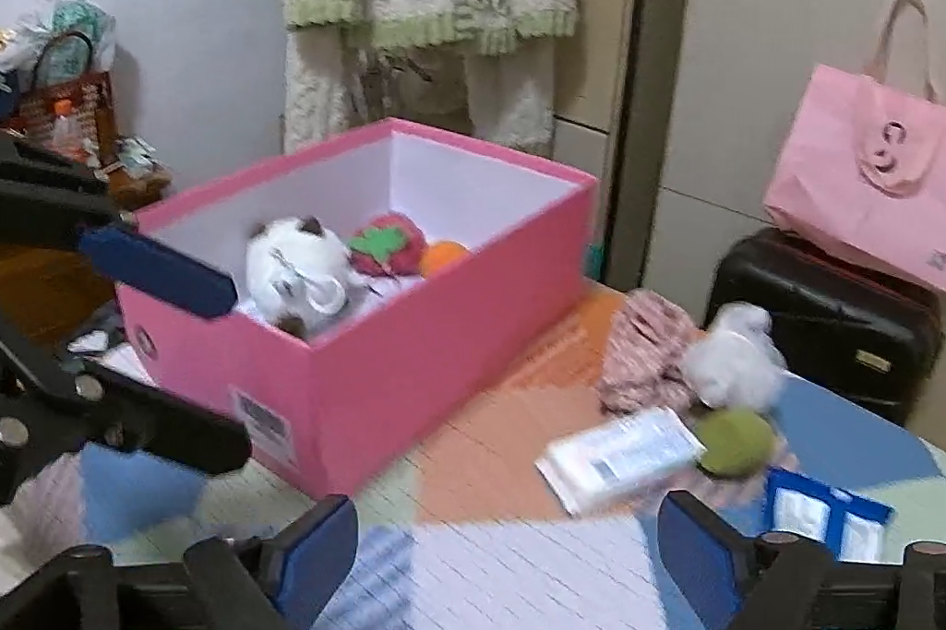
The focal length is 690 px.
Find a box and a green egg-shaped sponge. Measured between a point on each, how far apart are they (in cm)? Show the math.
Box: at (333, 405), depth ~ 32.4 cm
Green egg-shaped sponge: at (738, 443), depth ~ 38.6 cm
Offset across the image ~ 22.1 cm
Depth offset = 38.6 - 32.4 = 6.2 cm
Distance = sqrt(offset across the image**2 + depth offset**2) = sqrt(22.1**2 + 6.2**2) = 23.0 cm
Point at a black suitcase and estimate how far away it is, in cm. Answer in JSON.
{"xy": [862, 334], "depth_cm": 86.5}
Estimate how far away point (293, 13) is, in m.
0.935
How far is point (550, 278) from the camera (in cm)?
48.7
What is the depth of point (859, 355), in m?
0.879
